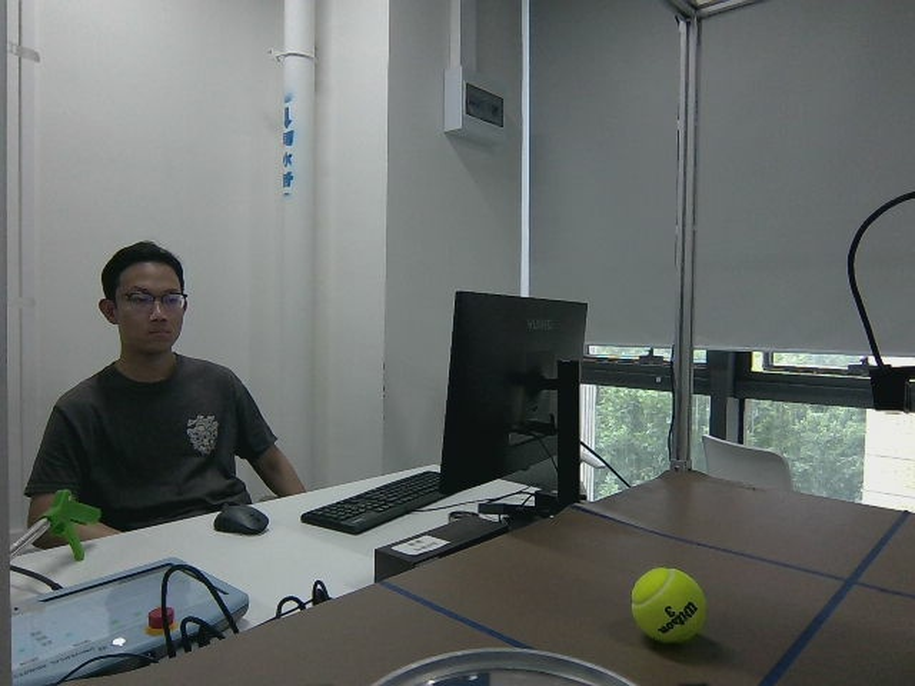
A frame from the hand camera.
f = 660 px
Could you tell me whether the ball would fit into a gap 14 centimeters wide?
Options: Yes | No
Answer:
Yes
Estimate depth: the monitor.
Options: 16.6 centimeters | 113.9 centimeters | 59.9 centimeters | 31.5 centimeters
Answer:
113.9 centimeters
